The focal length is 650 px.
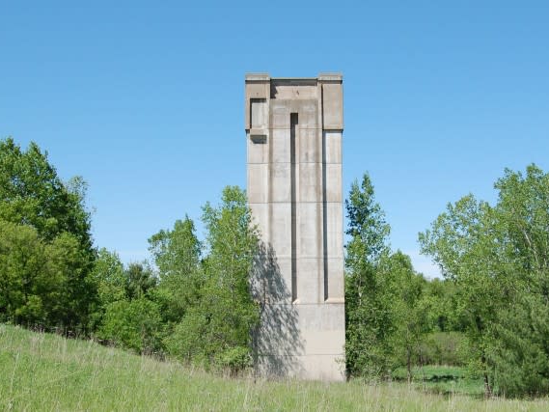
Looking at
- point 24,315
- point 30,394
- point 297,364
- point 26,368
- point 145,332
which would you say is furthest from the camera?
point 145,332

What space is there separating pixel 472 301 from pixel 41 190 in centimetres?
2637

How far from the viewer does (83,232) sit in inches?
1738

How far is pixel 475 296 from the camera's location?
1326 inches

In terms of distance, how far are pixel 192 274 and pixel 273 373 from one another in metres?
12.8

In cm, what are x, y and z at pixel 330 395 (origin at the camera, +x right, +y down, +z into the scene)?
(111, 376, 1284)

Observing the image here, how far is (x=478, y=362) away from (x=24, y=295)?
22.7m

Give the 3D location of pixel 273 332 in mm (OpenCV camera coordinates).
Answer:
(-37, 5154, 26379)

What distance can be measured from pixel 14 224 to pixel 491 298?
24.9 meters

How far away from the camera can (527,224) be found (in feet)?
115

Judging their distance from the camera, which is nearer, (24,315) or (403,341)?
(24,315)

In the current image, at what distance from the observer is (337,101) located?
89.0 feet

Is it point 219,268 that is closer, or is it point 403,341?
point 219,268

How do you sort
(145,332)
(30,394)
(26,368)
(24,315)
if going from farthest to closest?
(145,332) → (24,315) → (26,368) → (30,394)

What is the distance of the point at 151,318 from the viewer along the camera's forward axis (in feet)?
136

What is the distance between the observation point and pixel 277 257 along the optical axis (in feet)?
87.1

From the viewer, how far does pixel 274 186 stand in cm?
2666

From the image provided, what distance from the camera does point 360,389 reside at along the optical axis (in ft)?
52.6

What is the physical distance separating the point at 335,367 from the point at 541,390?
306 inches

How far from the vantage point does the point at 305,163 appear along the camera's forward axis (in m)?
26.8

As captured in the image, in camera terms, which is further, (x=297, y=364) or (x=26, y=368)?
(x=297, y=364)

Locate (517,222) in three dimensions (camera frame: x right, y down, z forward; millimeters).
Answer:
(13232, 891, 34983)

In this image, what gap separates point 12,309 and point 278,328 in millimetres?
14065
